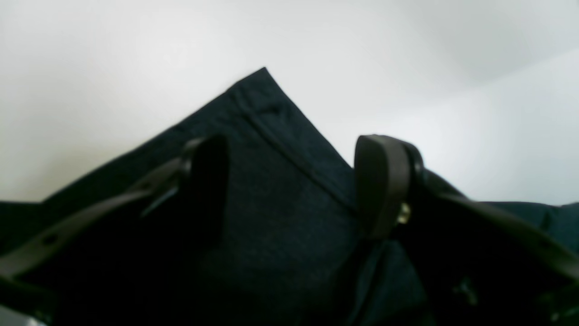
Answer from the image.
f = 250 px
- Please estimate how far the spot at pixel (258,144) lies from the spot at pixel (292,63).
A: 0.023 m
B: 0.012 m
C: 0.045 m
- C
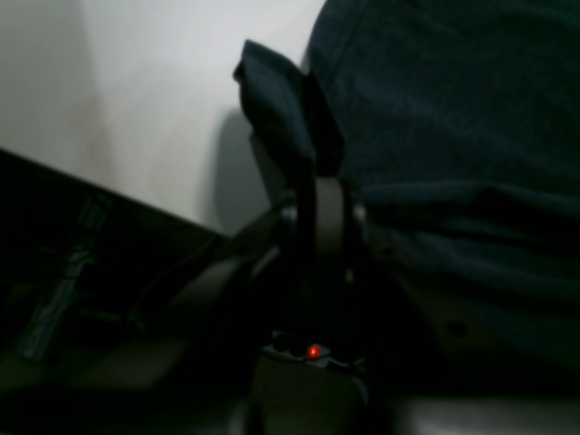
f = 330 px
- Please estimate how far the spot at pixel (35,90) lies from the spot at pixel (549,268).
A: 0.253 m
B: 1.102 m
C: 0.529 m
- A
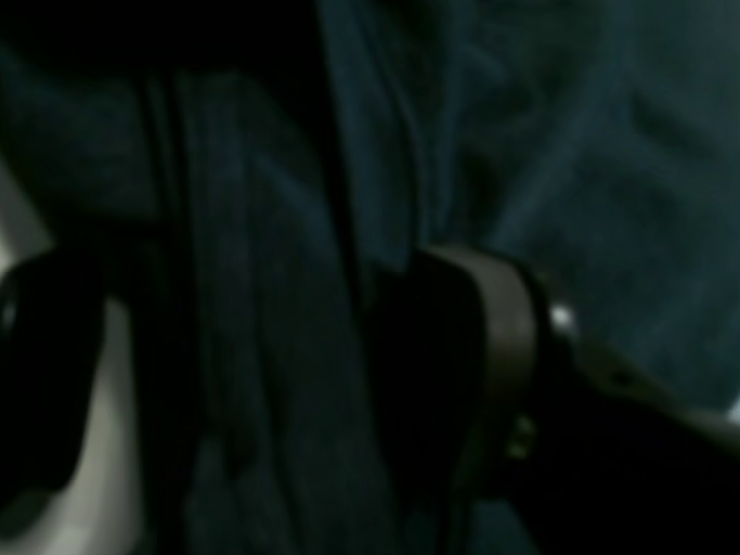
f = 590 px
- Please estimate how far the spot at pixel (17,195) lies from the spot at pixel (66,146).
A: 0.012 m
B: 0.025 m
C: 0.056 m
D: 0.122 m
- A
